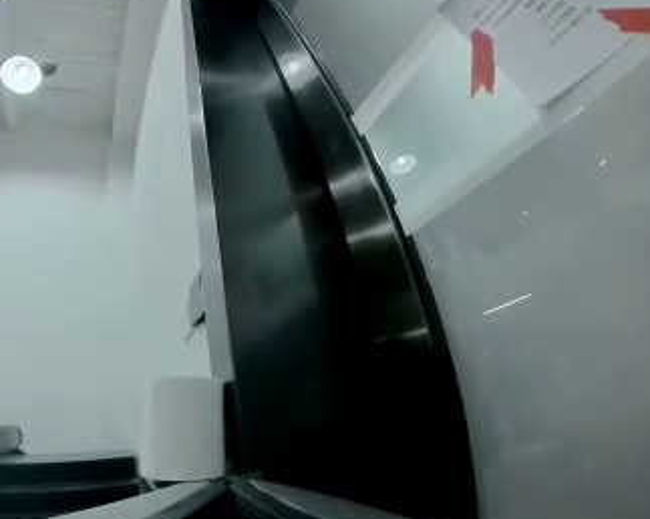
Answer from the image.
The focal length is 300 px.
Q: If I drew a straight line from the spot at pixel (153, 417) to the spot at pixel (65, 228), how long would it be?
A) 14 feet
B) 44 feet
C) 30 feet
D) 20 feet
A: A
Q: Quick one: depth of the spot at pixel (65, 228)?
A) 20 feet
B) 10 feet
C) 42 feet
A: B
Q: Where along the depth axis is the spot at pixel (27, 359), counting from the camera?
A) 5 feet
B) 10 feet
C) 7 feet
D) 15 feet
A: C
